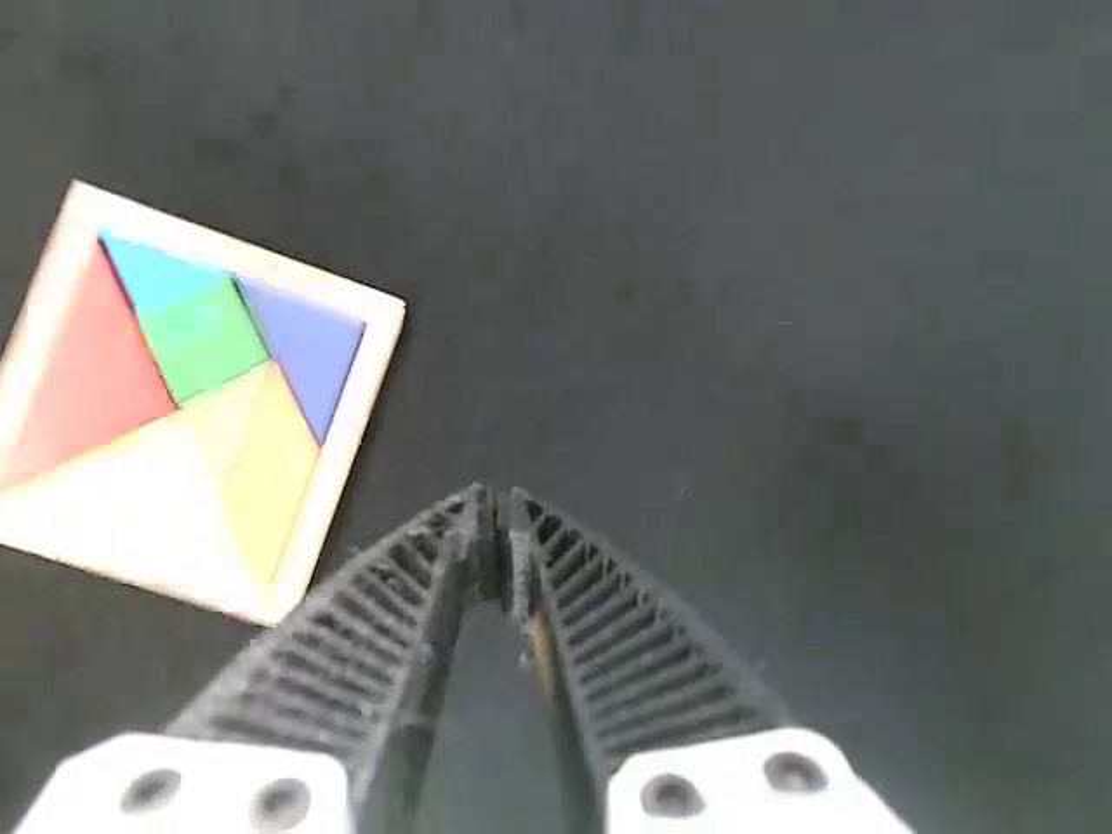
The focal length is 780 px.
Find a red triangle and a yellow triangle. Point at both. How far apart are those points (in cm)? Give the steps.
Red triangle: pixel (101, 390), depth ≈ 27.1 cm
Yellow triangle: pixel (264, 485), depth ≈ 27.8 cm
Difference in the image plane ≈ 6.3 cm
Depth difference = 27.8 - 27.1 = 0.7 cm
Straight-line distance = √(difference in the image plane² + depth difference²) = √(6.3² + 0.7²) = 6.3 cm
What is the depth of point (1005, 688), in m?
0.316
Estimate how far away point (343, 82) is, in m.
0.287
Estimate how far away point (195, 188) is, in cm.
27.9
